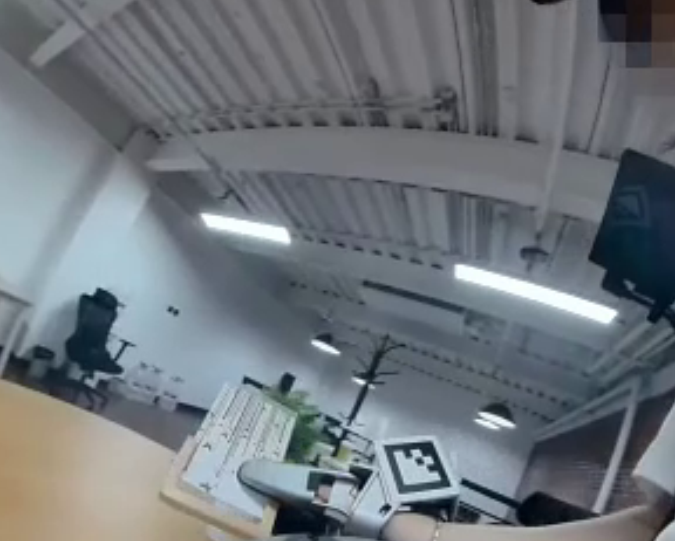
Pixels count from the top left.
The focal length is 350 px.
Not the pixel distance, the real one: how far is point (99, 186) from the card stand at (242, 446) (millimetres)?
4243 millimetres
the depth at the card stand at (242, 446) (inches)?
11.9 inches
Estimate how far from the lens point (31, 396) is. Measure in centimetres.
66.7 centimetres
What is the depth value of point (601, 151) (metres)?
1.937 metres
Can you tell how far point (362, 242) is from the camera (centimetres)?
427.9 centimetres
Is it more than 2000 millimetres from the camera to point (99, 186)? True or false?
true
